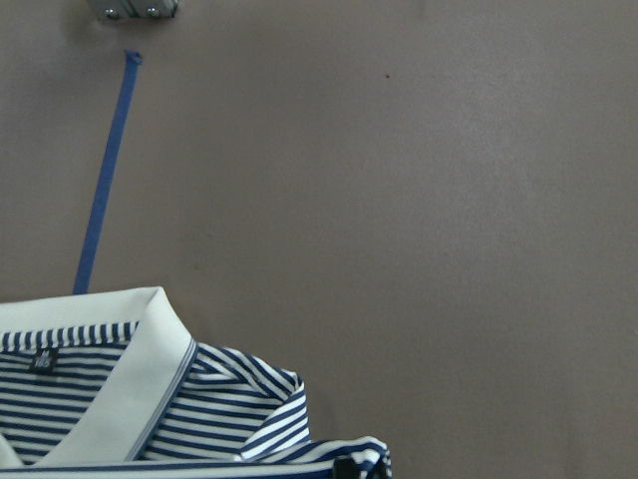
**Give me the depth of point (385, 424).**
25cm

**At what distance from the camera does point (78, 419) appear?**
27cm

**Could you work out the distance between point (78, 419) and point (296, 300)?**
14cm

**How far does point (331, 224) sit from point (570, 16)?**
22cm

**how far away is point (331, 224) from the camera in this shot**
29cm

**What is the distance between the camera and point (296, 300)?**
27cm

